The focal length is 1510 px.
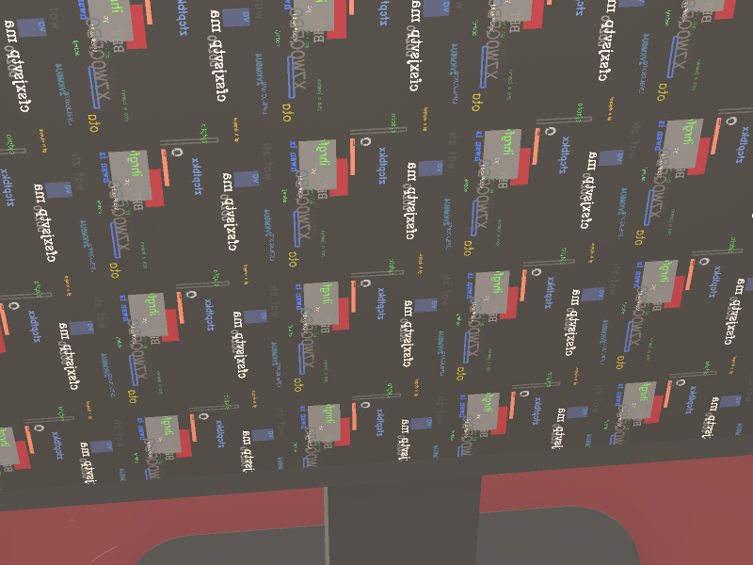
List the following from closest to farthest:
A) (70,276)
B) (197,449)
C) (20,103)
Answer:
1. (20,103)
2. (70,276)
3. (197,449)

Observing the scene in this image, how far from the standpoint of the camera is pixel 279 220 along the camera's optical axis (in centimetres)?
43.8

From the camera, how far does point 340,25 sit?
0.397 meters

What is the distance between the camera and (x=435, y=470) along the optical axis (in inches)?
20.35

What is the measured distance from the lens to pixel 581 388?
1.631 feet

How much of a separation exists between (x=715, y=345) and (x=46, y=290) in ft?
0.700

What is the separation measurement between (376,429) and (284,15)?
161 millimetres

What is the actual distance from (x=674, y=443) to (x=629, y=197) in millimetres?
114

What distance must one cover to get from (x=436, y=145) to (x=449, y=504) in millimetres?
167

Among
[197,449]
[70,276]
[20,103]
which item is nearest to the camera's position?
[20,103]

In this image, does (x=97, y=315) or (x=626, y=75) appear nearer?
(x=626, y=75)

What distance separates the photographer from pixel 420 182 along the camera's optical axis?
0.434m

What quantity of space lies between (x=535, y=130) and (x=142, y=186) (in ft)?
0.367

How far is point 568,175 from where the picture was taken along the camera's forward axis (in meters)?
0.438

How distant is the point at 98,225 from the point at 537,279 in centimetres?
13.4

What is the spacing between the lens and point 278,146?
0.421 meters

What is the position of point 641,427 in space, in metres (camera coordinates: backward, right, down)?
(-0.513, 0.090, 0.049)

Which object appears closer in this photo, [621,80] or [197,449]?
[621,80]

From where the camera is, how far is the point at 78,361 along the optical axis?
0.466m

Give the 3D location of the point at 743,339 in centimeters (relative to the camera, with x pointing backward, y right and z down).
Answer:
(-49.0, 11.9, 1.9)

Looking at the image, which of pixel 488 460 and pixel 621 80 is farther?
pixel 488 460

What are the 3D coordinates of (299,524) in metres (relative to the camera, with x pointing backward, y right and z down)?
(-0.677, -0.034, 0.108)

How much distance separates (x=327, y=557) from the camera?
57.8 centimetres
